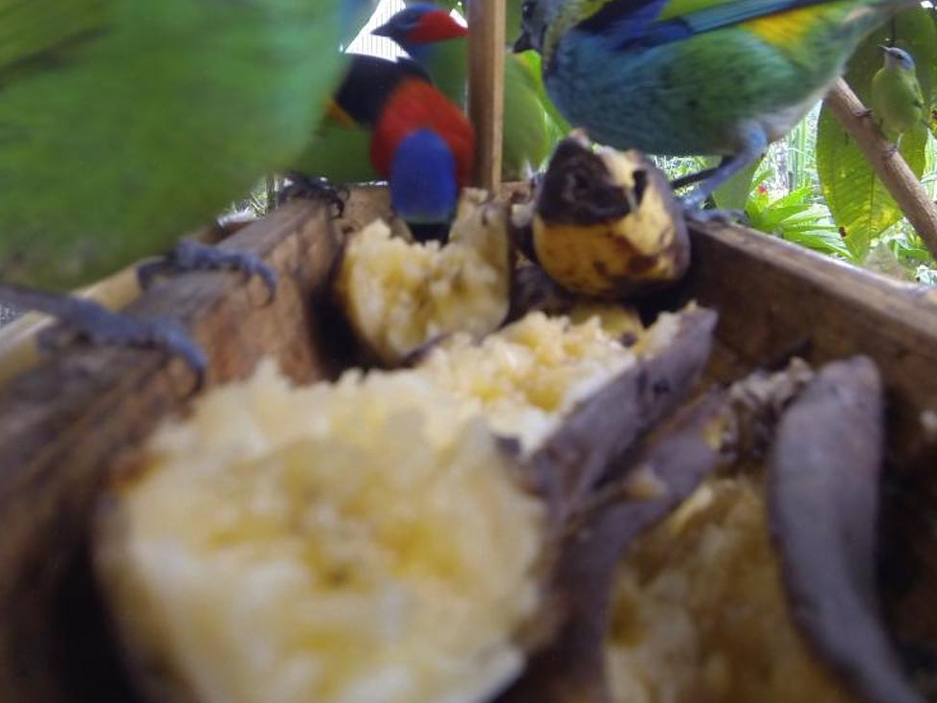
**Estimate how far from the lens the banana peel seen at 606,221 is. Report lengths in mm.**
Around 238 mm.

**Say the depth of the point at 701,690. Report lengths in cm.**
Around 13.2 cm.

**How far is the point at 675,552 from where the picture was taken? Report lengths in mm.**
Around 150 mm.

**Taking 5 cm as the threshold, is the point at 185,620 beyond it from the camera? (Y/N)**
Y.

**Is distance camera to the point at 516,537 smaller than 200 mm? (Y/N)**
Y.

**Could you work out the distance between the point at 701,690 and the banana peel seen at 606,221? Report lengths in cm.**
Around 11.7 cm.

